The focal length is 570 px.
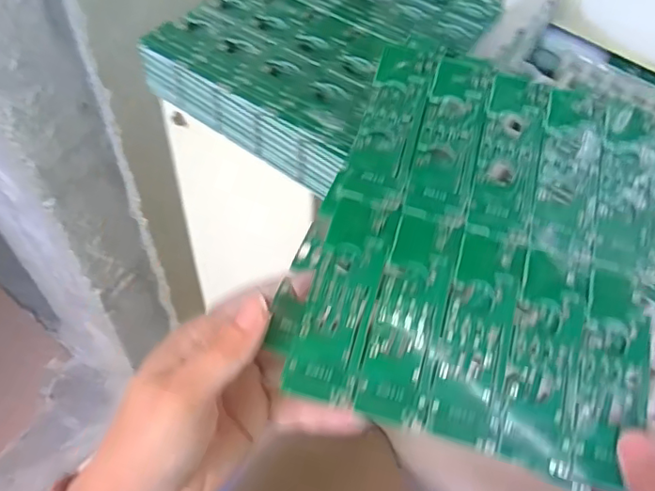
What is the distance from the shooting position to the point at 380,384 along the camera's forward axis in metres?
0.268

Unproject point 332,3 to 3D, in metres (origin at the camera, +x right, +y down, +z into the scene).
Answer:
(0.003, -0.173, 0.403)

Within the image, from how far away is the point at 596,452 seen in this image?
262mm

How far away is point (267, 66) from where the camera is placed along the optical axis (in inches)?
14.05

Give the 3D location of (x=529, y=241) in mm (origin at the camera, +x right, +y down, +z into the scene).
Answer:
(106, -2, 298)

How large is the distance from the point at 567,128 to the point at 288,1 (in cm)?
20.9

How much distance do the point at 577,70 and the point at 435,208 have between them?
421 millimetres

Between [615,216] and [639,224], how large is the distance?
14 millimetres

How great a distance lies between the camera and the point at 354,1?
40.6 cm

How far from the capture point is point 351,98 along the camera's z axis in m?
0.347

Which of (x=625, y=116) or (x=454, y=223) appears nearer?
(x=454, y=223)

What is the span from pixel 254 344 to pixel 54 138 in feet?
1.798

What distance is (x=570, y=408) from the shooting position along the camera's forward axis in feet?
0.883

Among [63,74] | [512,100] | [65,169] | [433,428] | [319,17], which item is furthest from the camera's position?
[65,169]

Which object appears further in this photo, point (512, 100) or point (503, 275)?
point (512, 100)

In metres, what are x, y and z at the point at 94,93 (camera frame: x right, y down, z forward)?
(-0.281, -0.184, 0.689)

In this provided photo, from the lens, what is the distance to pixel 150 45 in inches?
14.17

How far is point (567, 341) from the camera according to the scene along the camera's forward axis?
0.918ft

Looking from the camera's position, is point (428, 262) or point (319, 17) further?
point (319, 17)

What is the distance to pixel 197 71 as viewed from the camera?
350 millimetres

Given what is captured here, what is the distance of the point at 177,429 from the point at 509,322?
16.2 cm

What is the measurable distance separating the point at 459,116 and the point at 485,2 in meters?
0.145

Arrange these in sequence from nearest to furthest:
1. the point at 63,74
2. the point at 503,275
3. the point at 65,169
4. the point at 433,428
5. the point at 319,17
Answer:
the point at 433,428 → the point at 503,275 → the point at 319,17 → the point at 63,74 → the point at 65,169
